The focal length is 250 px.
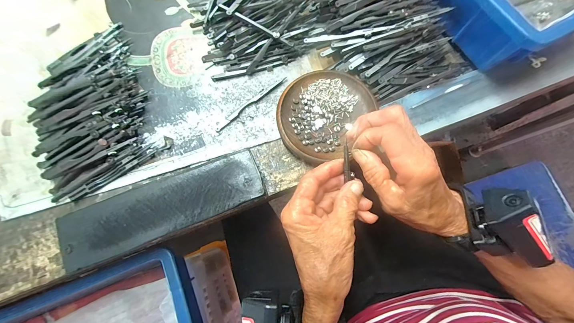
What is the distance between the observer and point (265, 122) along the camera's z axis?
0.30 m

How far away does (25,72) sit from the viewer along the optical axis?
31.0cm

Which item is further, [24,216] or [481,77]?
[481,77]

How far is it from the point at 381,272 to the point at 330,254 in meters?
0.23

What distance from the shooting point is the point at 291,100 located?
294mm

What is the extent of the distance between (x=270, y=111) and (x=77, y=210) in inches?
9.31

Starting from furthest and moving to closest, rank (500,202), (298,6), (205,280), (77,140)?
(205,280) > (298,6) > (77,140) > (500,202)

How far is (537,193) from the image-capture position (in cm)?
81.7

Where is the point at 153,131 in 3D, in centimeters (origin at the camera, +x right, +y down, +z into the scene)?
(-15.9, -3.6, 29.5)

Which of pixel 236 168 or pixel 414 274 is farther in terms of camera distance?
pixel 414 274

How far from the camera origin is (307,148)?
27.8cm

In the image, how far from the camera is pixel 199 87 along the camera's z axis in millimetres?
312

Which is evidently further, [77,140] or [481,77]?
[481,77]

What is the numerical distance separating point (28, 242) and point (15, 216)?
3.3cm

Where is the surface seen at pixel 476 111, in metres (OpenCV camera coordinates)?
(0.231, -0.061, 0.301)

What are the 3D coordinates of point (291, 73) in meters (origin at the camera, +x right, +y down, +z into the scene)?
(0.005, -0.111, 0.313)

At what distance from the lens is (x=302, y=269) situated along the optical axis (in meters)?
0.20

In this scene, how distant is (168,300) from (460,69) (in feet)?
1.48

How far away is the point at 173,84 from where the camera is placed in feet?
1.02

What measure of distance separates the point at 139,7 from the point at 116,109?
169mm

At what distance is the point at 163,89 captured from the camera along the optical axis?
30.9cm

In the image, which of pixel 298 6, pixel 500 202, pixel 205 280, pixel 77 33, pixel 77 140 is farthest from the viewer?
pixel 205 280

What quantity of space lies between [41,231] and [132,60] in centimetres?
21.8
